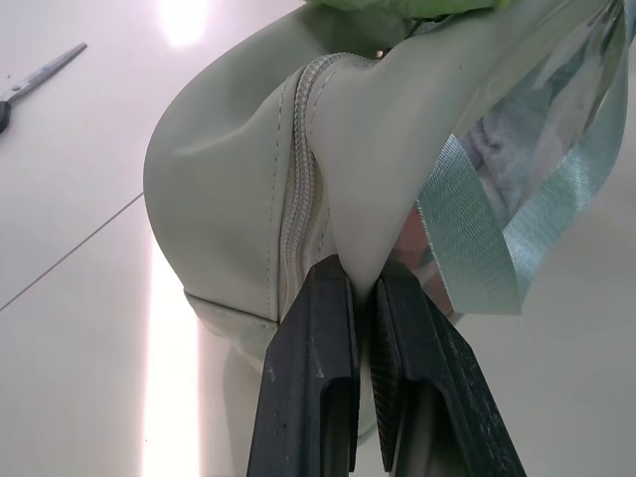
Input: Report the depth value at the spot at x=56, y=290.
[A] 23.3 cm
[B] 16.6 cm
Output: [A] 23.3 cm
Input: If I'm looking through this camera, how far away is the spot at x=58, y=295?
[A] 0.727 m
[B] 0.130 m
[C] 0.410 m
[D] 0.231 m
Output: [D] 0.231 m
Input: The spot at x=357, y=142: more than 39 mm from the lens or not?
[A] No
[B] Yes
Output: [B] Yes
